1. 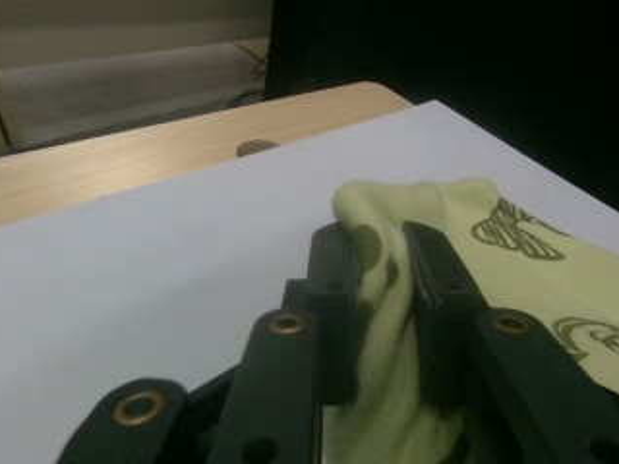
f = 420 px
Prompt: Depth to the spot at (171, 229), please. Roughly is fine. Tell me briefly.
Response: The depth at the spot at (171, 229) is 288 mm.

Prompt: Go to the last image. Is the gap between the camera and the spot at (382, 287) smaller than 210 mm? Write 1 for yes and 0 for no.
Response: 1

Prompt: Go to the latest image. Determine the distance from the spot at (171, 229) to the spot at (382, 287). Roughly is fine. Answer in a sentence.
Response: The direct distance between the spot at (171, 229) and the spot at (382, 287) works out to 223 mm.

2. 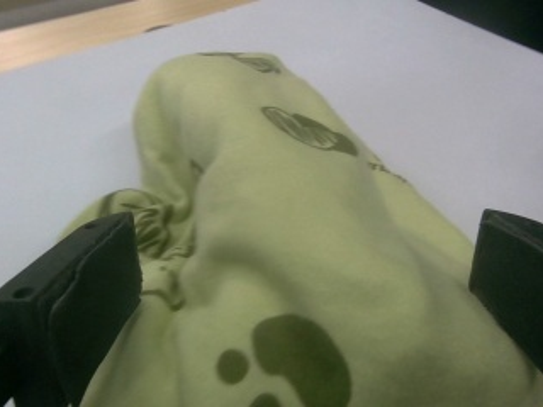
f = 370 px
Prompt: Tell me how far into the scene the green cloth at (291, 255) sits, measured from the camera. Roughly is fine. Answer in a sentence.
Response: From the look of it, the green cloth at (291, 255) is 72 mm from the camera.

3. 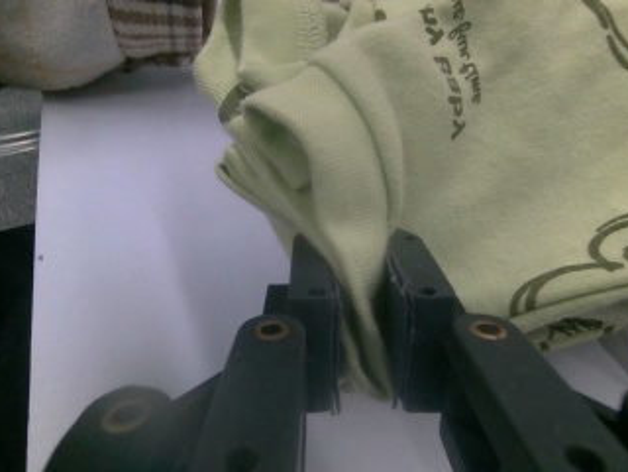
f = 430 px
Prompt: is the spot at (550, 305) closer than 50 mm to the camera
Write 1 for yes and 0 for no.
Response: 0

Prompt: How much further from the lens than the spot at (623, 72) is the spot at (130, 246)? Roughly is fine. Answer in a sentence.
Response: The spot at (130, 246) sits deeper in the scene than the spot at (623, 72), by 48 mm.

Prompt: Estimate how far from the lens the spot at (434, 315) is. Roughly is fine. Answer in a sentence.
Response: The spot at (434, 315) appears at a camera distance of 75 mm.

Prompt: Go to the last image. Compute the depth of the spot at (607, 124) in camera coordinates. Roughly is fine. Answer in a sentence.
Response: The range from the camera to the spot at (607, 124) is 125 mm.

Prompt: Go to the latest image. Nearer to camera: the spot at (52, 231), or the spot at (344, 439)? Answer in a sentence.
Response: From the camera's viewpoint, the closer of the spot at (52, 231) and the spot at (344, 439) is the spot at (344, 439).

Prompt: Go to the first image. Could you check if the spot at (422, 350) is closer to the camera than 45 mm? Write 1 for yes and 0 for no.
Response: 0

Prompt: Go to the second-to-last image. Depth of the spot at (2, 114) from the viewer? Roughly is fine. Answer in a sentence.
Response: Measured from the camera, the spot at (2, 114) is 218 mm away.

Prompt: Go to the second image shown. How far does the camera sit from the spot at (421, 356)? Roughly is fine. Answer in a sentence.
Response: The distance between the lens and the spot at (421, 356) is 65 mm.

